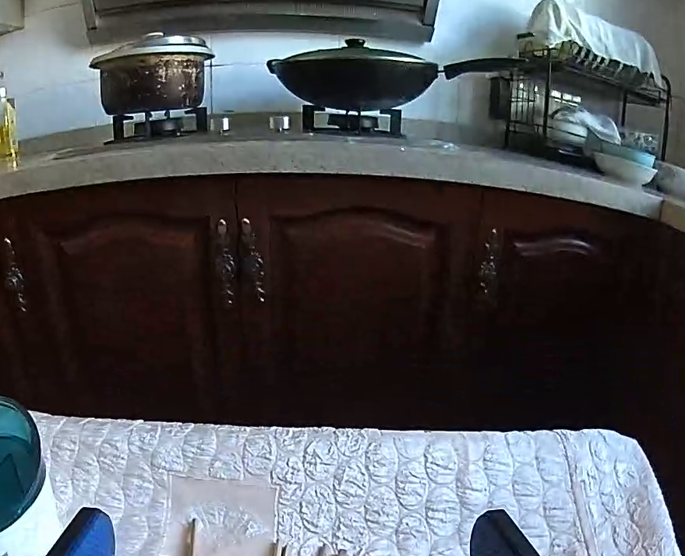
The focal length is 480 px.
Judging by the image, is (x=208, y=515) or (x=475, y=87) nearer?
(x=208, y=515)

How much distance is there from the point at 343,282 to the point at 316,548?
50.9 centimetres

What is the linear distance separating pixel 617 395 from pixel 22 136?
169.2cm

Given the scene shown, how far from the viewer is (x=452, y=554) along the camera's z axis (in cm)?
35.0

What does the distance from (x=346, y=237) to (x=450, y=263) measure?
7.37 inches

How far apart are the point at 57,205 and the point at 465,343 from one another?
768mm

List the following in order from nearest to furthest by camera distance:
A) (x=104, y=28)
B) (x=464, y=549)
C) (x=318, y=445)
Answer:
1. (x=464, y=549)
2. (x=318, y=445)
3. (x=104, y=28)

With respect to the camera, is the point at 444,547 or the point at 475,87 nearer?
the point at 444,547

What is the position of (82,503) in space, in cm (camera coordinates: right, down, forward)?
(-24.0, 20.1, 36.1)

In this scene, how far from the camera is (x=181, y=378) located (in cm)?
84.7

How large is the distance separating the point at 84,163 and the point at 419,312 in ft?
2.029

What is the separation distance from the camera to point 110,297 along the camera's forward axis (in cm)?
77.5

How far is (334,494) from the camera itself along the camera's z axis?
0.387m

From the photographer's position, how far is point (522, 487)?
15.60 inches

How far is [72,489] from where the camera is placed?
0.367 meters

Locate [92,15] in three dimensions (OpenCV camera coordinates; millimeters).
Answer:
(-608, -735, 1008)

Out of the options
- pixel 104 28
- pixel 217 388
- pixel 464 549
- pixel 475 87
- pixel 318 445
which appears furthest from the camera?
pixel 475 87

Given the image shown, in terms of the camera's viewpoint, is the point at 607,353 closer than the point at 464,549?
No

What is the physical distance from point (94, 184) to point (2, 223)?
207 mm

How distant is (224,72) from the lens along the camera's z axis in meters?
1.180

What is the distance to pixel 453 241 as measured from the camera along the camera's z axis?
808mm

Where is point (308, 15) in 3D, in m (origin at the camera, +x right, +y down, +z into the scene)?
(-0.065, -0.691, 1.113)

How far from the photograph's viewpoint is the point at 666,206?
2.570ft
